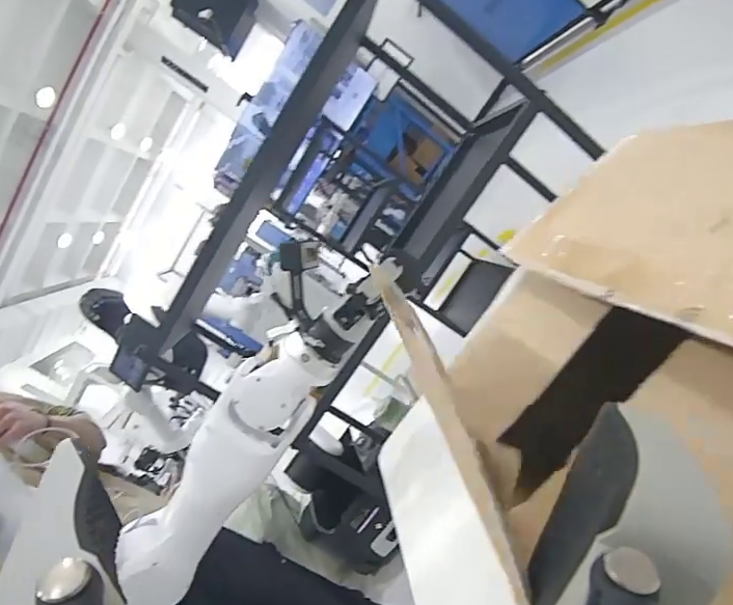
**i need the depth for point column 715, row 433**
Roughly 172 mm.

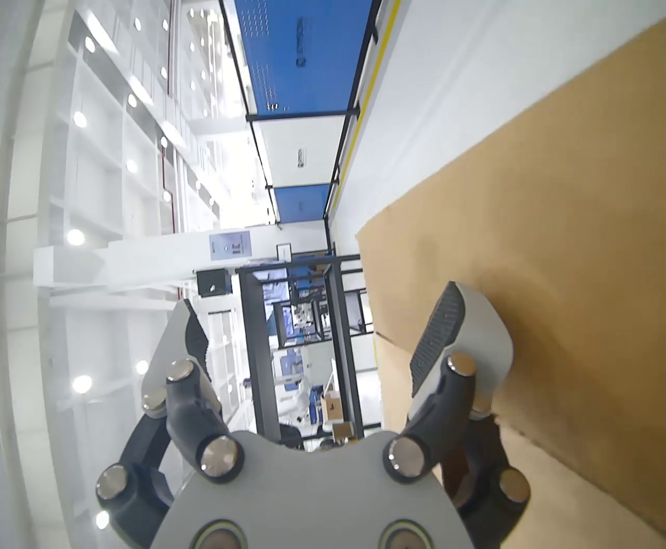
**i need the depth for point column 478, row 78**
Roughly 1053 mm.

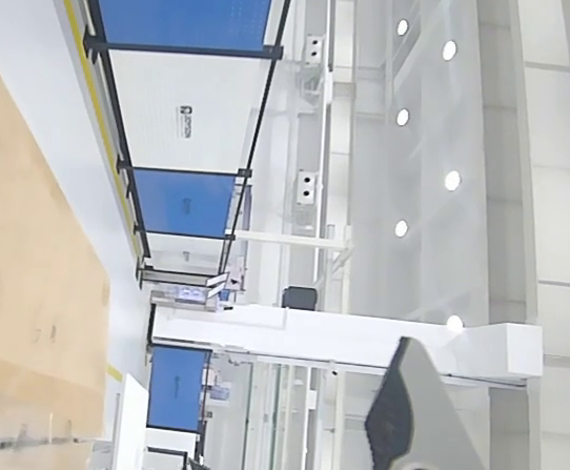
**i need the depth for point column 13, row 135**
Roughly 158 mm.

